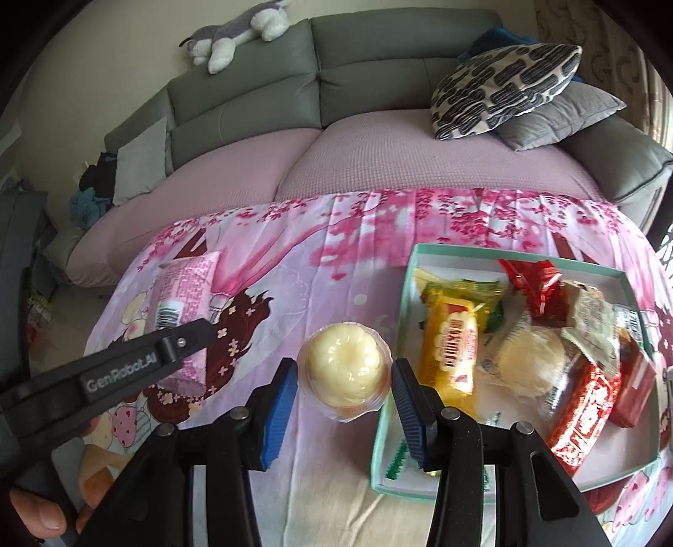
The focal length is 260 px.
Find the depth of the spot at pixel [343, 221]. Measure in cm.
35.5 centimeters from the camera.
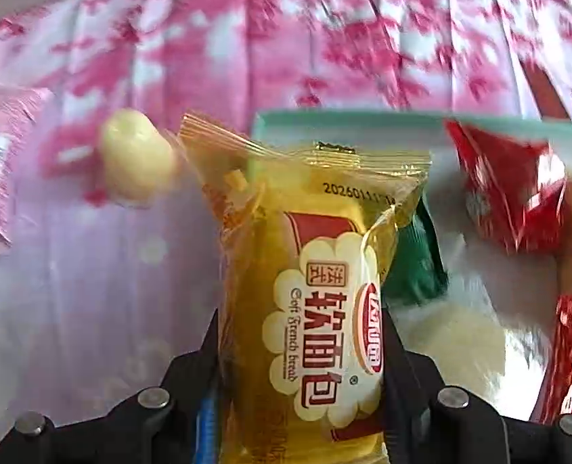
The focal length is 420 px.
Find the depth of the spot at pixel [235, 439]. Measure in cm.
9.0 centimeters from the camera.
